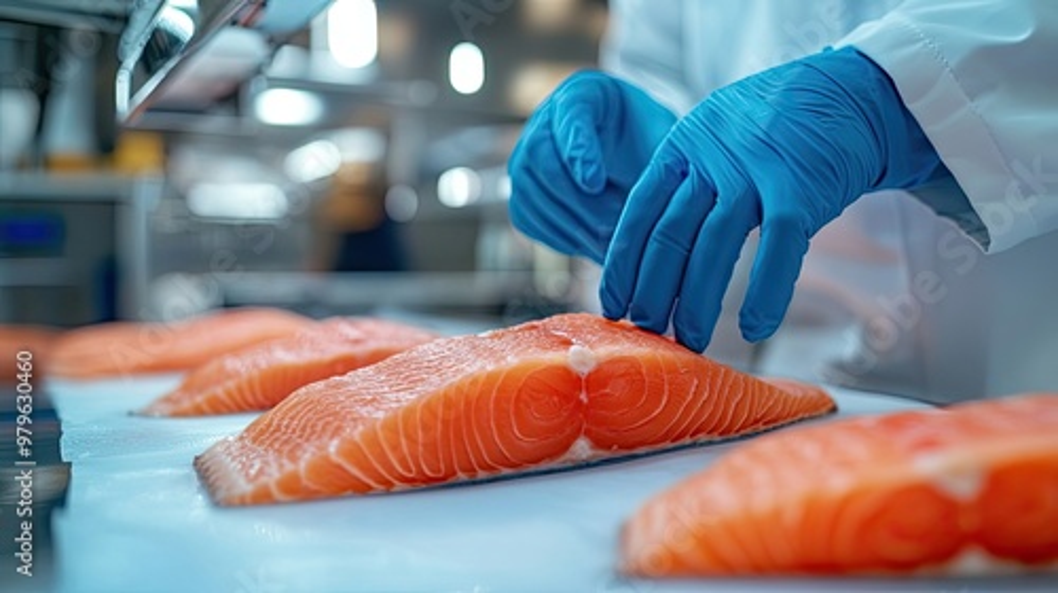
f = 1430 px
1. Report the depth value at the blue nitrile glove at 754,185. Use centimeters.
68.7 cm
2. Report the depth value at the raw salmon fillet at 494,409. Use centimeters.
62.5 cm
3. What's the minimum gripper opening that fits around the blue nitrile glove at 754,185? Use centimeters.
8.7 cm
4. Before I go further, how long is the raw salmon fillet at 494,409? Use centimeters.
27.9 cm
5. Estimate how far the raw salmon fillet at 494,409 lies from the blue nitrile glove at 754,185 in the physical scene. Use centimeters.
17.2 cm
